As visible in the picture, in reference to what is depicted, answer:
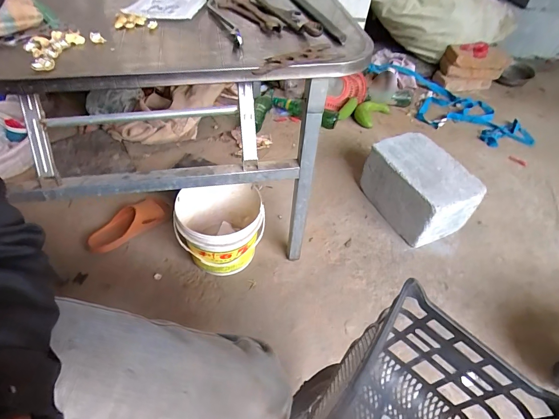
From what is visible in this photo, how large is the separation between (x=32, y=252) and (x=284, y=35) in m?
0.50

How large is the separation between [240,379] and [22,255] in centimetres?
20.4

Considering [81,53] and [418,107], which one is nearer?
[81,53]

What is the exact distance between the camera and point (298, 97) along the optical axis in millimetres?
1337

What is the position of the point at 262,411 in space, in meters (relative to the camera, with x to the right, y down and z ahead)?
(-0.015, 0.172, 0.286)

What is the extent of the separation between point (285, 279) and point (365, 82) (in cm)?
90.8

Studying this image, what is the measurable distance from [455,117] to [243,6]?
1.01 meters

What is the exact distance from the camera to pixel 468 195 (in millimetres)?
847

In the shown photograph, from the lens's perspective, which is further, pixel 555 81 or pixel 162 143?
pixel 555 81

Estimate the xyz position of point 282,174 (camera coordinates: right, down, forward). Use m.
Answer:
(0.005, -0.072, 0.687)

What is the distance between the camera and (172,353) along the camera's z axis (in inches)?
11.85

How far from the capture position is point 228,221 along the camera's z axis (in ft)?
3.15

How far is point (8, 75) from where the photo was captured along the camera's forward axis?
0.44m

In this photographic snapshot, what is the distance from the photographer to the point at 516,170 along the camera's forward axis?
3.749 feet

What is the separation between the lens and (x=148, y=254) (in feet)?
2.97

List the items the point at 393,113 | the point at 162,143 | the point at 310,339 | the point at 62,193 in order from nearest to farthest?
the point at 62,193, the point at 310,339, the point at 162,143, the point at 393,113

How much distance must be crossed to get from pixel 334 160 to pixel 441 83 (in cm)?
57.4

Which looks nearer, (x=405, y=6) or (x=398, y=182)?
(x=398, y=182)

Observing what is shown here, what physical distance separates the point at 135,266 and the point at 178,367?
65.8 centimetres

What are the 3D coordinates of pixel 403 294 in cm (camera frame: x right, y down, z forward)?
(10.9, 7.5, 30.1)

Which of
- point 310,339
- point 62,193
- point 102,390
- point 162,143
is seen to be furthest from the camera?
point 162,143

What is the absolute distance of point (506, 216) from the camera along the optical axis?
1.03m

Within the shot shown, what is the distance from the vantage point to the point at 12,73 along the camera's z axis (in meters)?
0.44
